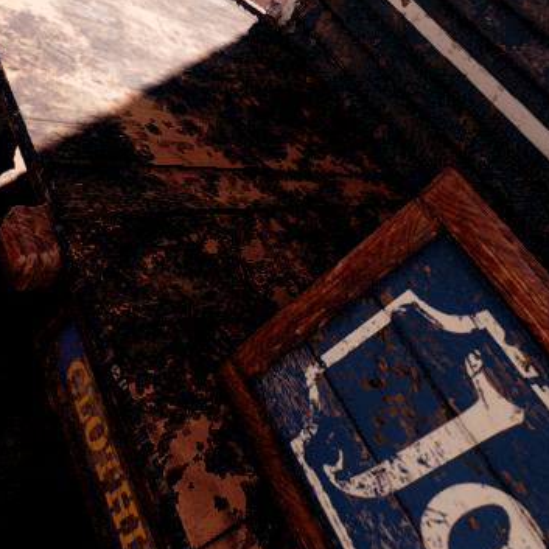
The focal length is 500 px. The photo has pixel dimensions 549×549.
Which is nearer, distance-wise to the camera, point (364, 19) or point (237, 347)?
point (237, 347)

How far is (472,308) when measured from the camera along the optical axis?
1135 mm

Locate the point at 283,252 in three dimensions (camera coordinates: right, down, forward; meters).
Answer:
(0.04, -0.10, 2.10)

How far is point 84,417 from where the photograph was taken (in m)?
1.95

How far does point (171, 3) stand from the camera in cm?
304

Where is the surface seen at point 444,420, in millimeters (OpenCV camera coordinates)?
(386, 324, 1172)

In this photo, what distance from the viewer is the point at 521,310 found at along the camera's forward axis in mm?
1056

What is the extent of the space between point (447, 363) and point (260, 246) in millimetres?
1032

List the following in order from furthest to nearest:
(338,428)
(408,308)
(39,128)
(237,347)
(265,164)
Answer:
(265,164) → (39,128) → (237,347) → (338,428) → (408,308)

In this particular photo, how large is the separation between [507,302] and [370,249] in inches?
13.2

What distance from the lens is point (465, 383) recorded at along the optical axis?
45.0 inches

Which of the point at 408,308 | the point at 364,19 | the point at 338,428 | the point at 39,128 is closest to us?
the point at 408,308

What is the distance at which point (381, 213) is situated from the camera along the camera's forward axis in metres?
2.83

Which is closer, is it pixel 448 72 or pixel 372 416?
pixel 372 416

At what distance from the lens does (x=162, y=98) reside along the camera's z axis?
2.28 metres

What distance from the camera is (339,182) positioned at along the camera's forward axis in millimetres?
2772

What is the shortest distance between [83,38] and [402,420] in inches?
83.6

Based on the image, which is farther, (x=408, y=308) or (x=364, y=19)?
(x=364, y=19)

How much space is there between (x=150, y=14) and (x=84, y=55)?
0.82 m

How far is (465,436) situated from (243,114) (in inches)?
79.0

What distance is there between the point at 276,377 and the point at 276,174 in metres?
1.29

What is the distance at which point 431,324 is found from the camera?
119 cm

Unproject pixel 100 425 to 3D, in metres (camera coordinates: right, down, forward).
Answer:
(-0.63, 0.53, 1.89)
